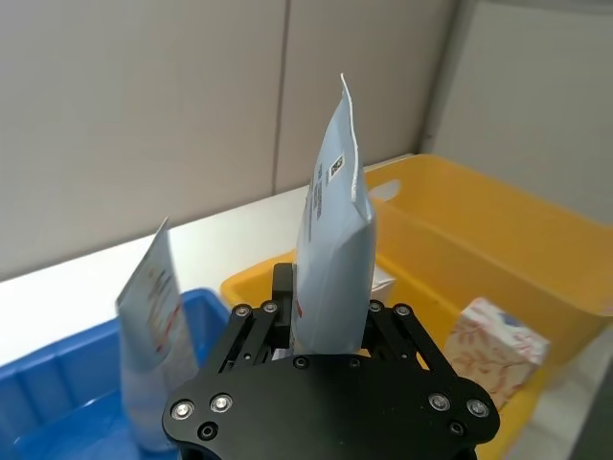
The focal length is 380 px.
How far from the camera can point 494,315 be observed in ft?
1.01

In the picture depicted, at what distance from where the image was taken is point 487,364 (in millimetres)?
305

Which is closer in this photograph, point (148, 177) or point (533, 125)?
point (148, 177)

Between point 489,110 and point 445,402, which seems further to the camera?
point 489,110

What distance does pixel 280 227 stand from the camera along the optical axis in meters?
0.57

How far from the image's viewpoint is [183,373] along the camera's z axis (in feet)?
0.84

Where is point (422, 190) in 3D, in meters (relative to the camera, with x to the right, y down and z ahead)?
(0.189, -0.066, 0.611)

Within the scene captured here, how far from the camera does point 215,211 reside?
22.65 inches

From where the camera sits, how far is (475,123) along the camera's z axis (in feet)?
2.62

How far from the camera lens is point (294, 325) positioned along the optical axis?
145 millimetres

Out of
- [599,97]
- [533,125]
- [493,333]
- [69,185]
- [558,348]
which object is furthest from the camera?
[533,125]

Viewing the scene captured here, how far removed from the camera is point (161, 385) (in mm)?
238

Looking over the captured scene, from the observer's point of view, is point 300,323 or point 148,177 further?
point 148,177

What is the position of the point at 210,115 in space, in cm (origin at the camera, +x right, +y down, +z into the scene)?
(-12.1, -14.6, 47.6)

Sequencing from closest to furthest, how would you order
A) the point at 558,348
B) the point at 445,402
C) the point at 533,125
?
the point at 445,402, the point at 558,348, the point at 533,125

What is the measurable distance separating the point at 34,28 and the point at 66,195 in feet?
0.52

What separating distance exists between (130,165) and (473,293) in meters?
0.40

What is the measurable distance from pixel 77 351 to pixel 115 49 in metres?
0.28

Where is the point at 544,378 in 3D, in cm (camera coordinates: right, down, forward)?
(18.8, 11.6, 29.5)

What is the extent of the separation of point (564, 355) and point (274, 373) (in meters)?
0.33

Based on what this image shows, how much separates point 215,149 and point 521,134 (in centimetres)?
59.3

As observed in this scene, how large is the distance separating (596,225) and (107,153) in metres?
0.59

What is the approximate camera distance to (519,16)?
0.67 m
